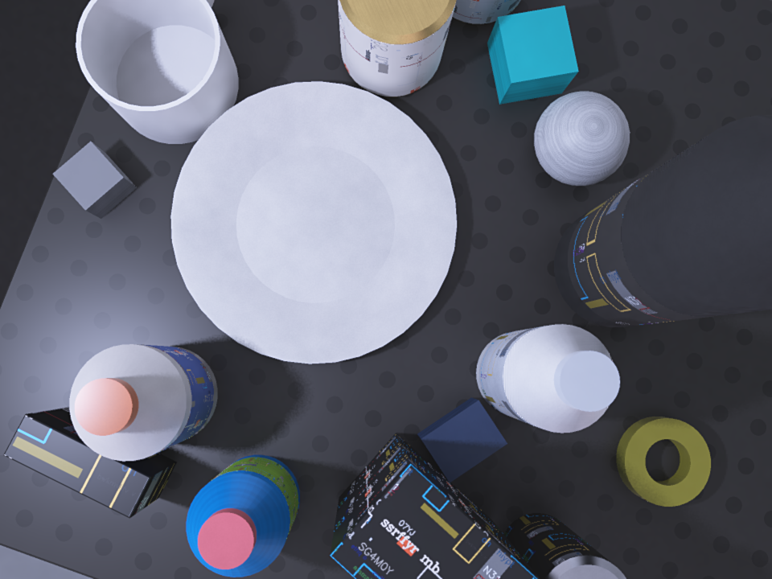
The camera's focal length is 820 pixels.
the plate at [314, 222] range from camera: 59.3 cm
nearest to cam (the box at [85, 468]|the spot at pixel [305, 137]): the box at [85, 468]
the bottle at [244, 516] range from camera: 44.9 cm
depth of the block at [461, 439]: 55.1 cm
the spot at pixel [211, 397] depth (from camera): 55.9 cm
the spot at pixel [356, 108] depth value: 58.9 cm
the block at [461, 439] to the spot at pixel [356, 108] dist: 24.4 cm
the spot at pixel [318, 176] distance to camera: 59.6 cm
